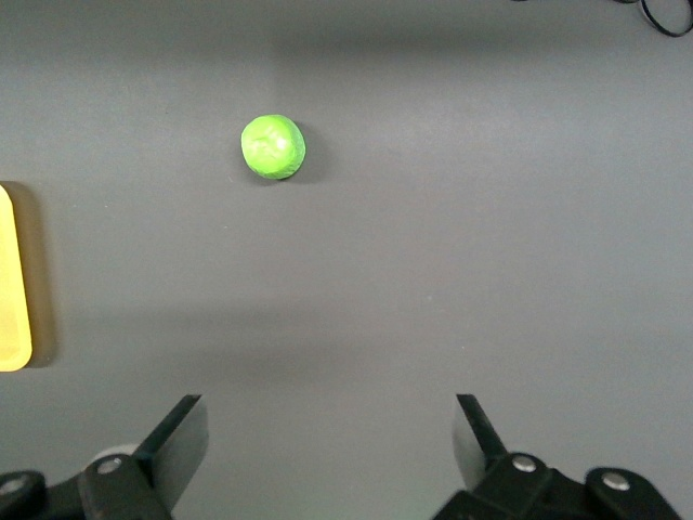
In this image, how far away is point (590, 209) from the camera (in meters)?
0.545

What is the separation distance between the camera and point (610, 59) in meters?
0.512

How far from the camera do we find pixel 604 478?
0.096 m

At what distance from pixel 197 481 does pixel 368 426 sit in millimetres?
274

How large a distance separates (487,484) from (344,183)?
0.475 m

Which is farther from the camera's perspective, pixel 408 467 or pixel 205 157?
pixel 408 467

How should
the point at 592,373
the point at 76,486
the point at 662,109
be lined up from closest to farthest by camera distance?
1. the point at 76,486
2. the point at 662,109
3. the point at 592,373

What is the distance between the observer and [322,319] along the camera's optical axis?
1.895 feet

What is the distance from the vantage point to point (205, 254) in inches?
22.24

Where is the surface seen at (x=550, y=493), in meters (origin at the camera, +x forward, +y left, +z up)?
(0.097, -0.047, -0.054)

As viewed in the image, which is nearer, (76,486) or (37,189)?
(76,486)

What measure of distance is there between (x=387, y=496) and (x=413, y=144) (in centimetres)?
51.1

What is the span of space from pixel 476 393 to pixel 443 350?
82mm

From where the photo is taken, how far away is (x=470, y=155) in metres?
0.535

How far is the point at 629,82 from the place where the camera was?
516 mm

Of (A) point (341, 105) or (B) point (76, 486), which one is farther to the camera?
(A) point (341, 105)

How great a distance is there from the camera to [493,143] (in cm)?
53.2

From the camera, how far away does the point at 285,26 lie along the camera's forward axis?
20.19 inches

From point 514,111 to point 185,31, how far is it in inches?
16.65

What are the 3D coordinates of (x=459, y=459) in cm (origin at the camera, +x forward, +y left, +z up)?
(13.9, -3.7, -6.6)

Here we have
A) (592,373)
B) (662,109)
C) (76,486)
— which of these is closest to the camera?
(76,486)

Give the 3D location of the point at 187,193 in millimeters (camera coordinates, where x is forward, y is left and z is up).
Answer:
(551, 213, 90)

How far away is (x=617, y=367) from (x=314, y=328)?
0.428 metres
